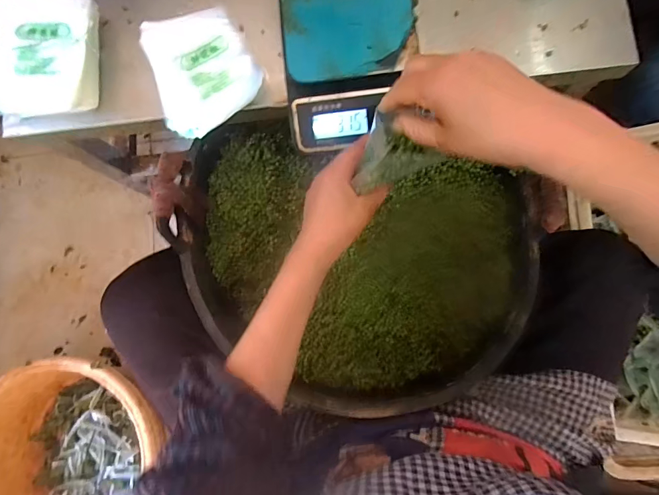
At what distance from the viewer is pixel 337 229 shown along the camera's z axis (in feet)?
1.224

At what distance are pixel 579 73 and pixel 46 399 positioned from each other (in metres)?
1.179

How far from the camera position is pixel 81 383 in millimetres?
904

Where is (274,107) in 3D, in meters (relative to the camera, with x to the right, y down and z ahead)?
(-0.068, -0.174, 0.491)

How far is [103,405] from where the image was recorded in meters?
0.856

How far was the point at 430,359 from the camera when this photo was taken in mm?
491

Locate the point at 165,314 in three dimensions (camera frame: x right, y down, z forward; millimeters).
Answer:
(-183, 74, 438)

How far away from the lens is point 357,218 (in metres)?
0.385

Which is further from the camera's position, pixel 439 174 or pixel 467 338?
pixel 439 174

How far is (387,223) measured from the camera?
1.791ft

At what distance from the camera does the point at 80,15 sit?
1.576ft

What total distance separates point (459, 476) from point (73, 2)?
65.5 centimetres

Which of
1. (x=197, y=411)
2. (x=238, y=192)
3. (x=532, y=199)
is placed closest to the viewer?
(x=197, y=411)

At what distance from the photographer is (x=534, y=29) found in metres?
0.479

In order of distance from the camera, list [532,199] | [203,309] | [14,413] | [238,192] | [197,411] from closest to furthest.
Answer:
[197,411] < [203,309] < [532,199] < [238,192] < [14,413]

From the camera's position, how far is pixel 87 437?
846mm

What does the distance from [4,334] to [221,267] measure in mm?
780

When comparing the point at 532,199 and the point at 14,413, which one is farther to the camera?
the point at 14,413

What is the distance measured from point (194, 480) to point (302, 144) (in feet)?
1.126

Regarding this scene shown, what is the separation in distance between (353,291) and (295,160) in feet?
0.674

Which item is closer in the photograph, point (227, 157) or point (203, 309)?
point (203, 309)

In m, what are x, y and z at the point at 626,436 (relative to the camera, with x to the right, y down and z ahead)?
(0.436, 0.278, 0.576)

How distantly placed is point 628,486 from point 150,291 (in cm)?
76.7
